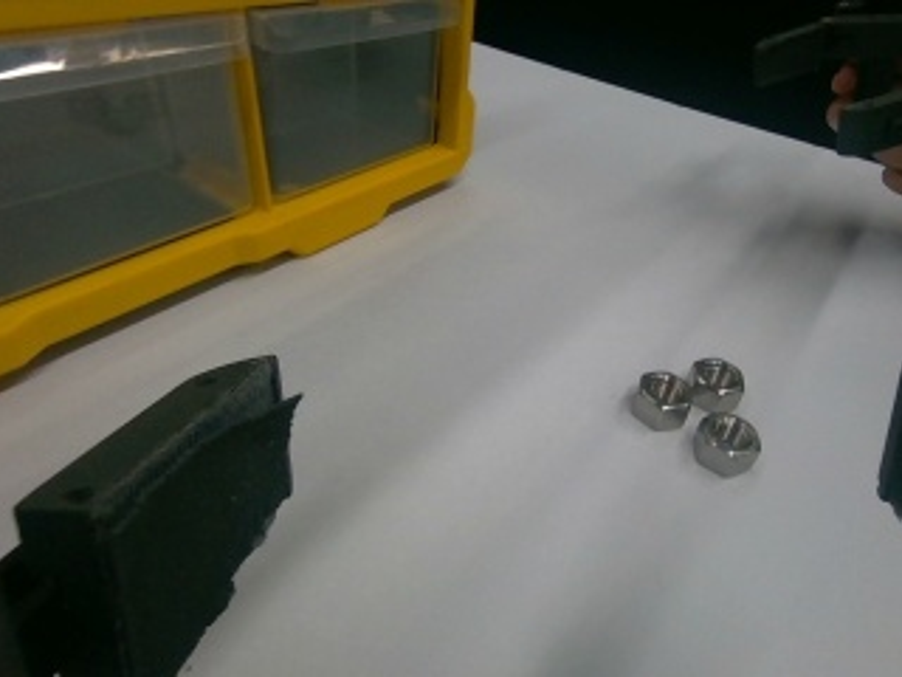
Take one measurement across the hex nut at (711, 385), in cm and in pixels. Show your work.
Real size ≈ 2.1 cm
Edges: (692, 385), (742, 385)
Apparent size = 742 - 692 = 50 px
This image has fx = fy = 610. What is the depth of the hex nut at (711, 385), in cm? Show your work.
Distance = focal length × real size / apparent size = 610 × 2.1 / 50 = 25.6 cm
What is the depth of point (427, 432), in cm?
22.2
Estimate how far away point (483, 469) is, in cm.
21.3
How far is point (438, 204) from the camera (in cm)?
35.3
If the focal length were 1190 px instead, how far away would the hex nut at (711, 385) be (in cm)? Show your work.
Distance = focal length × real size / apparent size = 1190 × 2.1 / 50 = 50.0 cm
